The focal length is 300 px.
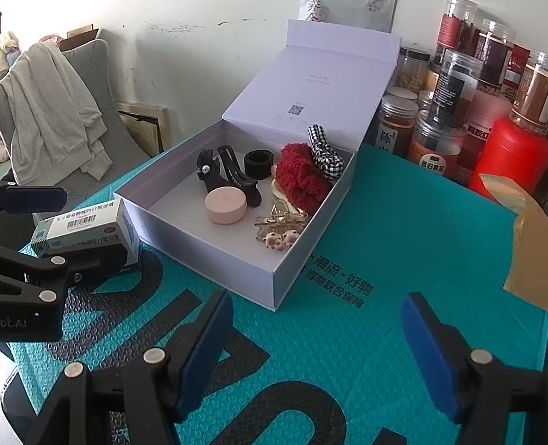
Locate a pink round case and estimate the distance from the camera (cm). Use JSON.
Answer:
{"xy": [226, 206], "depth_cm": 35.5}

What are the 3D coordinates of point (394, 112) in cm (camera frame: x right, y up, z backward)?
(17.6, 16.6, -40.0)

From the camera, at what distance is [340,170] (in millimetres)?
333

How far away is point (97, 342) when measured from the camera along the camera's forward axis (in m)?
0.25

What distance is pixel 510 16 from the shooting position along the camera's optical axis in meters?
0.32

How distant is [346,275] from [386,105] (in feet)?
0.89

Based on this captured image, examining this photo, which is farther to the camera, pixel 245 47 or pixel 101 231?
pixel 245 47

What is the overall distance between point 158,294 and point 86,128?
2.482 feet

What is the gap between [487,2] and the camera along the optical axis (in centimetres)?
33.2

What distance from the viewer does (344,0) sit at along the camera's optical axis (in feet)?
1.50

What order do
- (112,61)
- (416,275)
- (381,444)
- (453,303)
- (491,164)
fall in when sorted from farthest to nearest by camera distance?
(112,61), (491,164), (416,275), (453,303), (381,444)

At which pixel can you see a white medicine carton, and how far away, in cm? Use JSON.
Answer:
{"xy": [85, 235], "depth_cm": 26.0}

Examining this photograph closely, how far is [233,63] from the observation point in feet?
2.26

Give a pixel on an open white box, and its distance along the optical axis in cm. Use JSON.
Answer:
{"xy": [202, 249], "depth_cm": 27.8}

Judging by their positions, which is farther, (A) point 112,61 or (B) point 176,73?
(A) point 112,61

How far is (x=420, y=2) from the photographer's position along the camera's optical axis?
405 mm

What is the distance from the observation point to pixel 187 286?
302mm

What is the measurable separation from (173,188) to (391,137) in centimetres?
33.7

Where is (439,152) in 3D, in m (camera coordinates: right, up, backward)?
(0.240, 0.103, -0.382)

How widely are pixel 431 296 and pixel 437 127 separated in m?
0.25
